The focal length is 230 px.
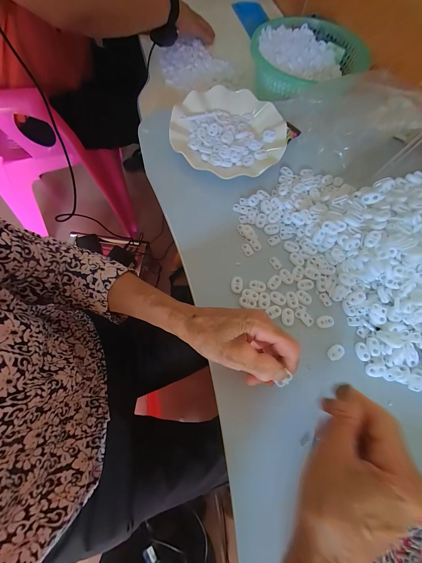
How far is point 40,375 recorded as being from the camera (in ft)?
0.81

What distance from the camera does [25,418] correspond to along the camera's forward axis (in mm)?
217

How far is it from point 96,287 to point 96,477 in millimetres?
276

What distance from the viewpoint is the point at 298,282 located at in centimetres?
31.4

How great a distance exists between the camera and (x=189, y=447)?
442 millimetres

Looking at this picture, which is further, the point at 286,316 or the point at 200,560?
the point at 200,560

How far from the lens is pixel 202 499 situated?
558 mm

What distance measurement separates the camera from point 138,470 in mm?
403

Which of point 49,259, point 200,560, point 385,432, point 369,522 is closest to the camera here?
point 369,522

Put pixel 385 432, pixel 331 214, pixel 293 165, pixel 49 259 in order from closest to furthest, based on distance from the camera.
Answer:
pixel 385 432 → pixel 49 259 → pixel 331 214 → pixel 293 165

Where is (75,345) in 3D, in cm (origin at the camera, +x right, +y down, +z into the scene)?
(-20.0, 9.5, 34.5)

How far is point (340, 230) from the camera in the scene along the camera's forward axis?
1.024 feet

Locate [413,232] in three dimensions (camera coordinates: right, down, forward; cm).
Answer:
(24.7, -5.9, 28.3)

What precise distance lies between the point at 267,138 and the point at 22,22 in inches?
23.33

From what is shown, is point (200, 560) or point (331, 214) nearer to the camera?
point (331, 214)

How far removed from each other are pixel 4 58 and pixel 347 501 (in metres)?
0.94

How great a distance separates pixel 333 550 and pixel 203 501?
554mm

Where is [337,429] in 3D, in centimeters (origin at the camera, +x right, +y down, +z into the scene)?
(9.8, 11.5, 18.1)

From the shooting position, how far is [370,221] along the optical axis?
30.7 centimetres

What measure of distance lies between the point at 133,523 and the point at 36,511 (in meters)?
0.20

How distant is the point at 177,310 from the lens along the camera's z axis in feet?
0.80

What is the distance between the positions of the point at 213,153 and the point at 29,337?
1.113 feet
